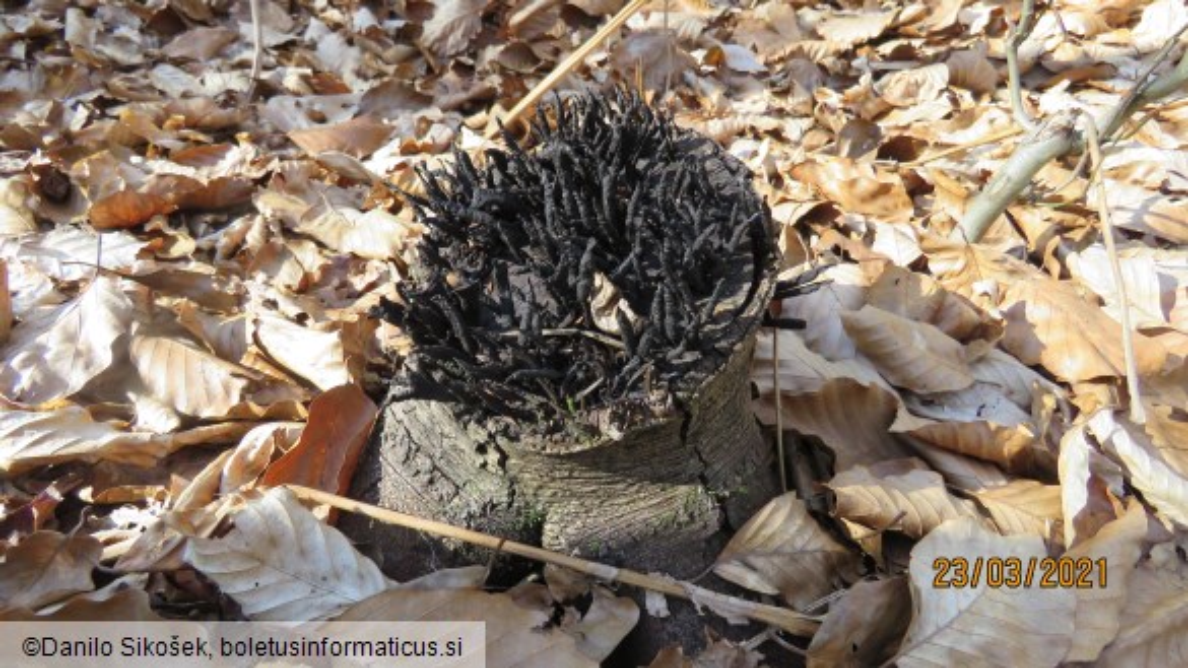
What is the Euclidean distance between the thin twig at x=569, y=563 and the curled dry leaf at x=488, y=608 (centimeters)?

4

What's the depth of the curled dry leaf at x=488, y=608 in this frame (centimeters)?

43

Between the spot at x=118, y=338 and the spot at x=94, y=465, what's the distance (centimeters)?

7

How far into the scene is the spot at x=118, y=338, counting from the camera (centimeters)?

57

